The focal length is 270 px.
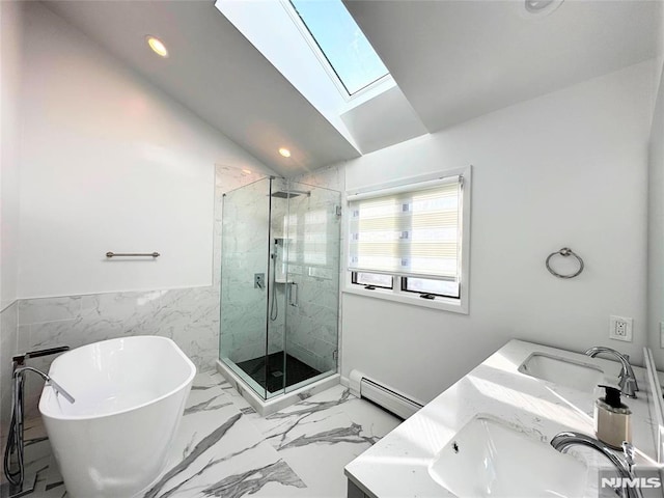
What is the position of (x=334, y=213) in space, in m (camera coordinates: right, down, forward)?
(0.03, -0.38, 2.83)

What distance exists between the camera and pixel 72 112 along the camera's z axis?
2279 millimetres

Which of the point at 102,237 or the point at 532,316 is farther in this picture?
the point at 102,237

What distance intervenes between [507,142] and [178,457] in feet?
9.76

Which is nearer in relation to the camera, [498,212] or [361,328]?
[498,212]

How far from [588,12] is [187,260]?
341 centimetres

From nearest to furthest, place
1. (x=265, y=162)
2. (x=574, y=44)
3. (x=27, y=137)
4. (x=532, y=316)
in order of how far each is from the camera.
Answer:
(x=574, y=44), (x=532, y=316), (x=27, y=137), (x=265, y=162)

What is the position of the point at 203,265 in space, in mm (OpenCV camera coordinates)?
(-1444, 181, 2990)

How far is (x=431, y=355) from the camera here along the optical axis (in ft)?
6.72

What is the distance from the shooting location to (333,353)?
282cm

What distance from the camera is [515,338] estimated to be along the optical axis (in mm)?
1655

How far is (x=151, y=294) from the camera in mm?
2654

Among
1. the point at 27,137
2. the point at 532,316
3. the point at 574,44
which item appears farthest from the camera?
the point at 27,137

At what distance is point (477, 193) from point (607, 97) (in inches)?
29.1

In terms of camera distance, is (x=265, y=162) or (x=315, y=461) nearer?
(x=315, y=461)

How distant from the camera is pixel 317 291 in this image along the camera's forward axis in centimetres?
288

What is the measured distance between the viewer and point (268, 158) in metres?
3.23

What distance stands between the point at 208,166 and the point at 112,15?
4.34 ft

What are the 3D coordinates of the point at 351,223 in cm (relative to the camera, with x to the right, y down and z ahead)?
(20, -26, 272)

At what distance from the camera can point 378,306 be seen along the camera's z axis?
7.96 ft

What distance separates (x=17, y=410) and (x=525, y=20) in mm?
3404

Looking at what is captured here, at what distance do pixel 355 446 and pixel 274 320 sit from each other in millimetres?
1351

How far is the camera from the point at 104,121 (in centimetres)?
241
